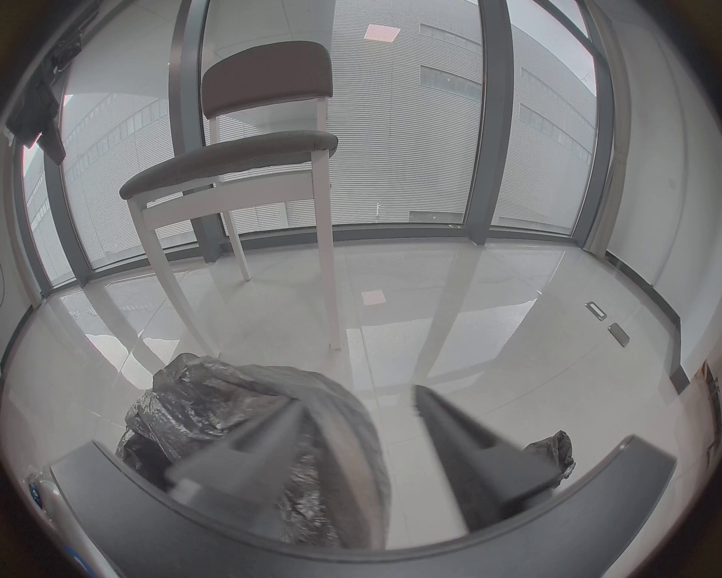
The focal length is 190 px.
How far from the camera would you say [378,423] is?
1.103 ft

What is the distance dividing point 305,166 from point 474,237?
101.3 cm

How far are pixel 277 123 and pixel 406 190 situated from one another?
723 mm

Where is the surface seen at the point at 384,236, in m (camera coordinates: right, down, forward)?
(0.130, -0.284, 1.021)

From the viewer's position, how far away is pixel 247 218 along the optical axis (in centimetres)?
91.3

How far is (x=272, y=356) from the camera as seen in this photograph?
45.1 cm

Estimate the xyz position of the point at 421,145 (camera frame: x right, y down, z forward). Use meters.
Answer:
(0.313, -0.737, 0.834)

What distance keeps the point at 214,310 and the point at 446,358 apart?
73.4 centimetres

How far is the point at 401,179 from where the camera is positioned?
932 mm

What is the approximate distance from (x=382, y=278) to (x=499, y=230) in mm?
985

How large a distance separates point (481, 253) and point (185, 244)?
169.9 cm

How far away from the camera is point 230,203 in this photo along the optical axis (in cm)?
24.5

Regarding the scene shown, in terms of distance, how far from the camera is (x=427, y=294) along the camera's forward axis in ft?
2.16

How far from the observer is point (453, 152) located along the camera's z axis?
0.87 meters

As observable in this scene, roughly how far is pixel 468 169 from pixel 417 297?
88.0 centimetres

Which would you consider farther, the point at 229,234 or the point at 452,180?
the point at 452,180

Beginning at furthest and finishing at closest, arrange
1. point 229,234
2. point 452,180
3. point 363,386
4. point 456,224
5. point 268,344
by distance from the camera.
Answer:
point 456,224 > point 452,180 > point 229,234 > point 268,344 > point 363,386

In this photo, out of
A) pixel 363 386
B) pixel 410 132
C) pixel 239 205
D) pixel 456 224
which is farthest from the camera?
pixel 456 224

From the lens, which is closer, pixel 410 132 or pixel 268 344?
pixel 268 344

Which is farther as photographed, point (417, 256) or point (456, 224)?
point (456, 224)

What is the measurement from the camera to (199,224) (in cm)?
71.7

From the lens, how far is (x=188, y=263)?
848 millimetres

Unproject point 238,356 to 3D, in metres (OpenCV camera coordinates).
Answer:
(-0.315, 0.174, 0.442)
